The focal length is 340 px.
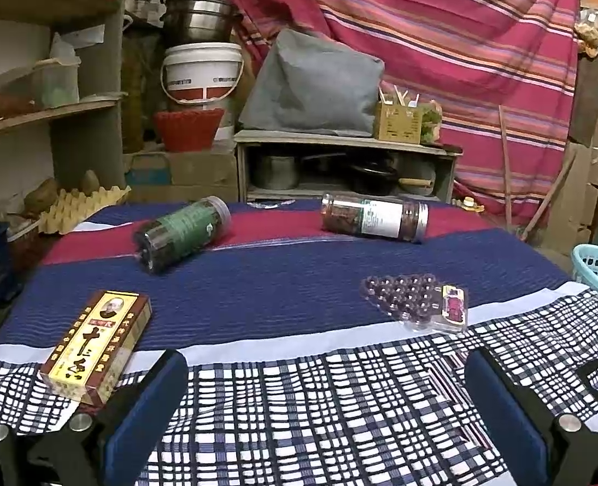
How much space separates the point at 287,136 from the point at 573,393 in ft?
3.311

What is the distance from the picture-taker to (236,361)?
0.257 metres

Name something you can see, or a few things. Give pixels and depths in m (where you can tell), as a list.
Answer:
- green-label jar [181, 234]: 0.384 m
- white-label jar [374, 217]: 0.456 m
- desk [268, 292]: 0.350 m
- clear plastic blister pack [415, 300]

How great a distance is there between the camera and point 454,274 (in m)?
0.385

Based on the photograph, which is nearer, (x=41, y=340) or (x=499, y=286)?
(x=41, y=340)

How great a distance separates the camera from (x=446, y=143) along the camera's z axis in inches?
57.03

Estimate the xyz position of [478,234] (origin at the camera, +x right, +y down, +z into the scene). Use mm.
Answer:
(287, -17, 492)

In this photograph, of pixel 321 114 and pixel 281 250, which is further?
pixel 321 114

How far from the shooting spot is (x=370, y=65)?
1.025 m

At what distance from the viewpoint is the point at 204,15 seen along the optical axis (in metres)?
0.989

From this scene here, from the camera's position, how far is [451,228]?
0.511 m

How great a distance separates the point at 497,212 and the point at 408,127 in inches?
33.62

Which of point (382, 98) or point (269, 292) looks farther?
point (382, 98)

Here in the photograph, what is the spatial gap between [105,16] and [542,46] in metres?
1.967

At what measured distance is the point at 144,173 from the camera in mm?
925

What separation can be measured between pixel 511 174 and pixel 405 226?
1.480 metres

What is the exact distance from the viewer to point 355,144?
41.03 inches

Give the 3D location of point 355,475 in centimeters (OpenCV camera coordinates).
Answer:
(3.1, 13.9, 16.6)
